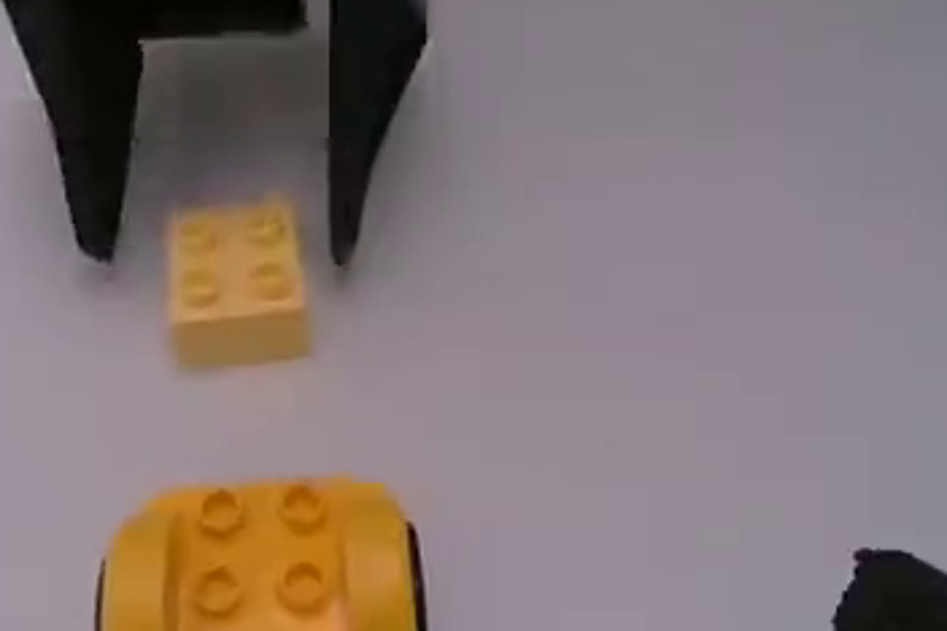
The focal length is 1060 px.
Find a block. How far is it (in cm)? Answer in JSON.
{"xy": [238, 289], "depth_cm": 24.8}
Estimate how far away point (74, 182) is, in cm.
25.6
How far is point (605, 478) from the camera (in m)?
0.23
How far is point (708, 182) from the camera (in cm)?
28.9
